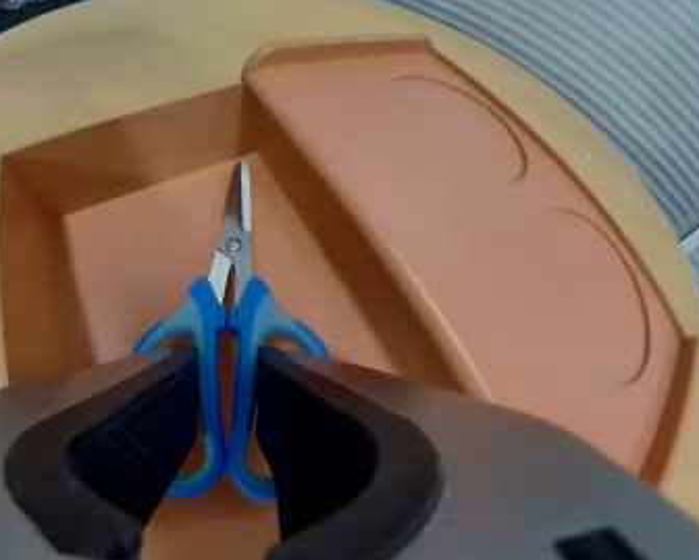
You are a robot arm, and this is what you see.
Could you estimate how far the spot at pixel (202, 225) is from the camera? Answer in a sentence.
The spot at pixel (202, 225) lies at roughly 15.3 cm from the camera.
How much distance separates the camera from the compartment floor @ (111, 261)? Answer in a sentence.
From where the picture was taken, the compartment floor @ (111, 261) is about 12.9 cm away.
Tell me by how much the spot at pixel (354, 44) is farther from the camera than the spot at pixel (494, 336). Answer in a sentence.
Along the optical axis, the spot at pixel (354, 44) is offset behind the spot at pixel (494, 336) by 3.6 cm.
